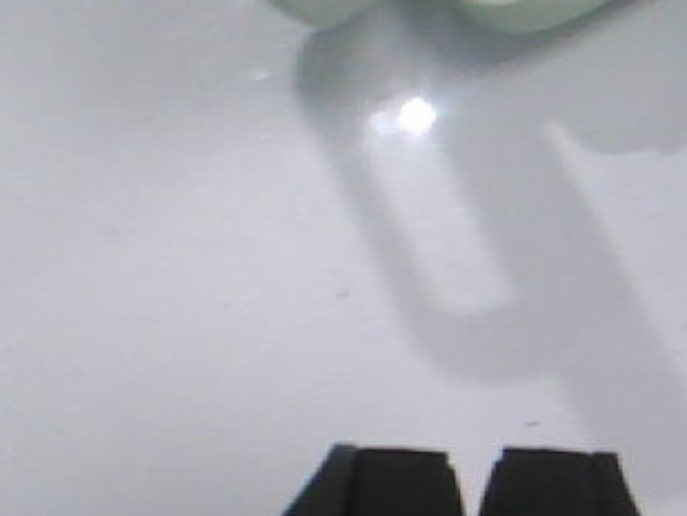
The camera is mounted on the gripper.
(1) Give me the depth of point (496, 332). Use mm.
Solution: It's 378 mm away.
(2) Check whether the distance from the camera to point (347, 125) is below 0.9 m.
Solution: Yes
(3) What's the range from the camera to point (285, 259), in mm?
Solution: The depth is 419 mm.
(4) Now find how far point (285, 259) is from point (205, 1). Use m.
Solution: Around 0.123 m.
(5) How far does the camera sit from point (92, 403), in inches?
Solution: Roughly 17.1 in from the viewpoint.
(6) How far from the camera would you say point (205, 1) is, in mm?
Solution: 467 mm from the camera.
